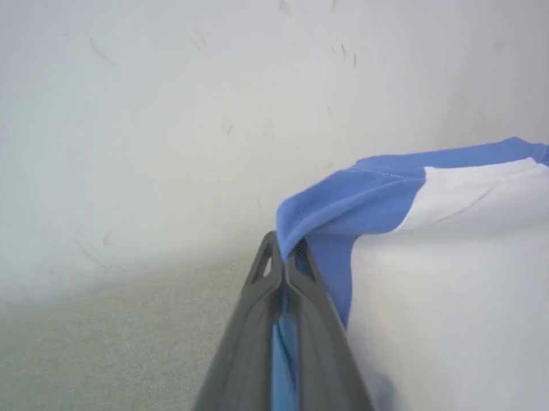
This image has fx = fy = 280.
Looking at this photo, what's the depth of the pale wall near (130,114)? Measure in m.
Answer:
0.332 m
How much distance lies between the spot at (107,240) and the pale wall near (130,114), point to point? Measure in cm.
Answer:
20.0 cm
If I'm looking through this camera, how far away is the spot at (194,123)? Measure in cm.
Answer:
35.3 cm
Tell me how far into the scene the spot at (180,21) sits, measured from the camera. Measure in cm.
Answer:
28.8 cm
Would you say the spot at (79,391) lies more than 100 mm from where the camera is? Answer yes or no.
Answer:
yes
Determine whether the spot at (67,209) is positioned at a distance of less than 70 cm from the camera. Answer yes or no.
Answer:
yes
